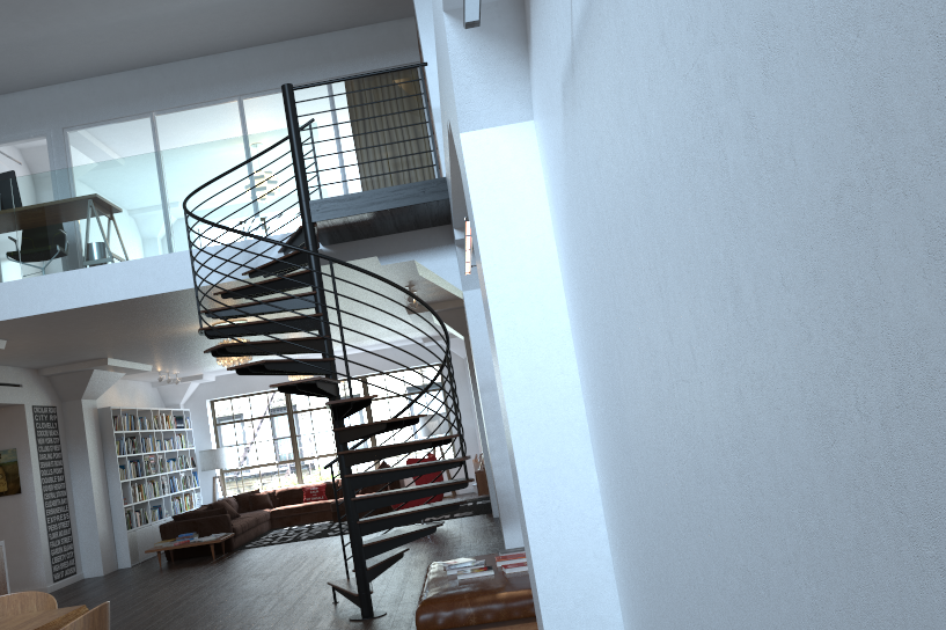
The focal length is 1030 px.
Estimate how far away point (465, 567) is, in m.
6.546
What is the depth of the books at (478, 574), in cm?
629.9
